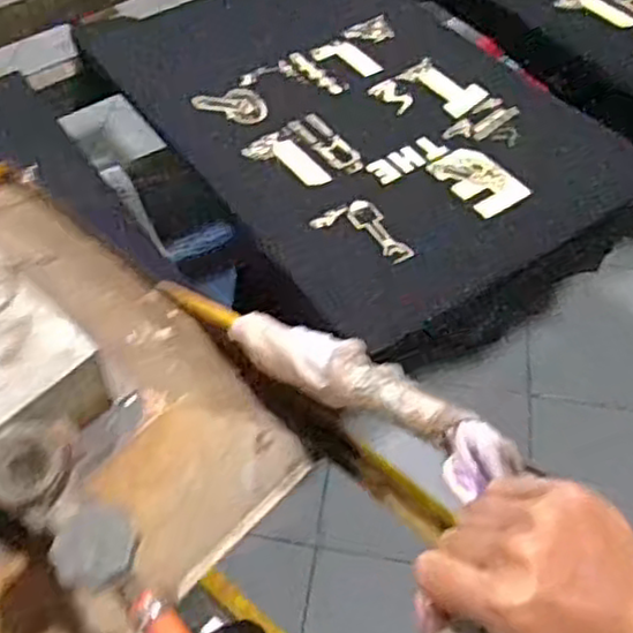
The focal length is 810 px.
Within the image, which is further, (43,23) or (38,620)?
(43,23)

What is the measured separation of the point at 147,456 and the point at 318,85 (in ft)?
1.838

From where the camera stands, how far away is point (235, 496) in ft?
1.876

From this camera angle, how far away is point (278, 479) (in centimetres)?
58.4

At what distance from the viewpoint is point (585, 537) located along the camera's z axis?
393mm

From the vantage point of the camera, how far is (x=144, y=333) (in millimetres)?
615

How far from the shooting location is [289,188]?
2.788 ft

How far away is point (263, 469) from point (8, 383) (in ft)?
0.622

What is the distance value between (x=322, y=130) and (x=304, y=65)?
0.120 m

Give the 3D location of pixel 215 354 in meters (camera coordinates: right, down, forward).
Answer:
(-0.081, 0.030, 0.642)

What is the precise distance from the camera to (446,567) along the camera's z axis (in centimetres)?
39.1

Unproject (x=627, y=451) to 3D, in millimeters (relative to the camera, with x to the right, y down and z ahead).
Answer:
(755, 325, 2036)

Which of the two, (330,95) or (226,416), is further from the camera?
(330,95)

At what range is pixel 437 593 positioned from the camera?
1.283 ft

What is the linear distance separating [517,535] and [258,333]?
263 millimetres

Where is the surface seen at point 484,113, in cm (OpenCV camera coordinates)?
(18.9, -23.0, 91.1)

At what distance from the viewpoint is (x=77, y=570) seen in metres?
0.395

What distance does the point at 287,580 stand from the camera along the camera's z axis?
1517 millimetres

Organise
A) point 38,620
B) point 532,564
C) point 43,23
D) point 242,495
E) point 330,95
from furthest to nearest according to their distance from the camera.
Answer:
point 43,23 → point 330,95 → point 242,495 → point 38,620 → point 532,564

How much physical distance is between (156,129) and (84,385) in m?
0.481

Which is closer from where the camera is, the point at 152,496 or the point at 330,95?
the point at 152,496

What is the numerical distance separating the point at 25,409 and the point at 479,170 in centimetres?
55.5

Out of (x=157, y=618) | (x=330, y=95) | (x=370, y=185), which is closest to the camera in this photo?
(x=157, y=618)
